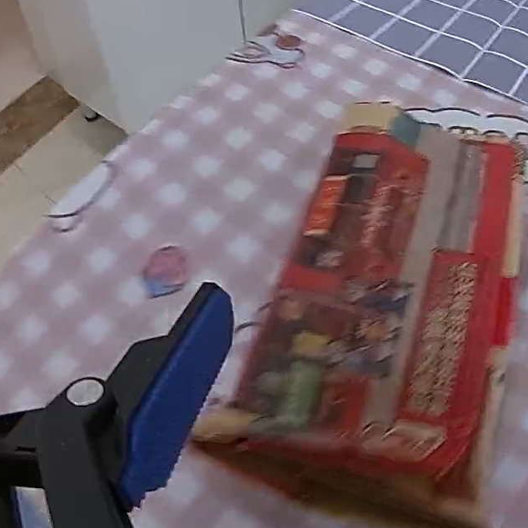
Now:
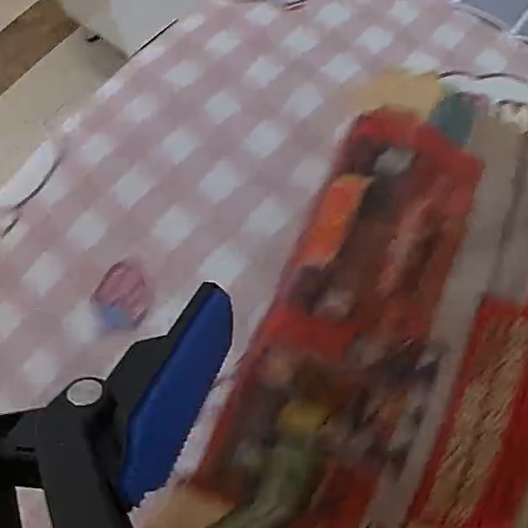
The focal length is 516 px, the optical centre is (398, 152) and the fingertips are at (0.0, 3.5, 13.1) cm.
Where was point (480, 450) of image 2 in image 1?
[444, 358]
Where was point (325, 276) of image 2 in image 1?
[322, 241]
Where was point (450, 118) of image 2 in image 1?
[403, 129]
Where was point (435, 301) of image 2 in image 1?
[402, 252]
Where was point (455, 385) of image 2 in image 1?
[421, 310]
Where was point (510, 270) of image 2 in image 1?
[456, 228]
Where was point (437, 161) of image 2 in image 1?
[396, 159]
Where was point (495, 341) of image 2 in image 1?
[449, 279]
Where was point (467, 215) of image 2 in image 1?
[420, 193]
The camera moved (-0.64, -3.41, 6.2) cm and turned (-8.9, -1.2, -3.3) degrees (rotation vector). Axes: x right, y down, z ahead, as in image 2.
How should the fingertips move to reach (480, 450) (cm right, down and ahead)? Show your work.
Match in image 1: (444, 358)
Lens distortion: too large to triangulate
Depth ≈ 12.3 cm
Right of the camera ≈ 2.2 cm
Down from the camera ≈ 8.2 cm
From the fingertips = (right, down, depth) − fingertips = (2.2, 8.2, 12.3) − (0.0, 3.5, 13.1) = (2.2, 4.7, -0.8) cm
Between the fingers? no
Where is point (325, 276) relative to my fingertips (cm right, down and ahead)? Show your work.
Match in image 1: (322, 241)
Lens distortion: small
Corrected for the turn = (322, 241) rotated by (8.9, 1.2, 3.3) degrees = (331, 156)
Disparity in y = 156 − 276 = -120 px
Pixels from centre = 156 − 152 = 4 px
Depth = (focal length × move down − pixels from centre × move ahead) ÷ disparity = (516 × (-3.41) − 4 × 6.2) ÷ (-120) = (-1759.56 − 24.8) ÷ (-120) = -1784.36 ÷ (-120) = 14.9 cm
Right of the camera ≈ -2.2 cm
Down from the camera ≈ 3.7 cm
From the fingertips = (right, down, depth) − fingertips = (-2.2, 3.7, 14.9) − (0.0, 3.5, 13.1) = (-2.2, 0.2, 1.8) cm
Between the fingers? no
